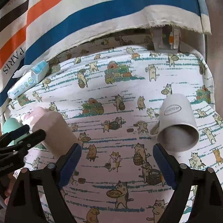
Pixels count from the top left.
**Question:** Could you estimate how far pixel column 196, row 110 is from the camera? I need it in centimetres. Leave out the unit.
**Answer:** 24.5

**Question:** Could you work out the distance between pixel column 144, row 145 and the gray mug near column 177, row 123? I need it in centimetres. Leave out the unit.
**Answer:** 9.3

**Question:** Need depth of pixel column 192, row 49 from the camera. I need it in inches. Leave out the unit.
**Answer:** 8.8

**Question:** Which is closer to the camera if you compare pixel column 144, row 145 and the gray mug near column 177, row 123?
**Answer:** gray mug near column 177, row 123

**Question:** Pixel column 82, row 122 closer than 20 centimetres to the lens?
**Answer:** No

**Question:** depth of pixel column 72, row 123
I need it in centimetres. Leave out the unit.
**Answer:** 32.1

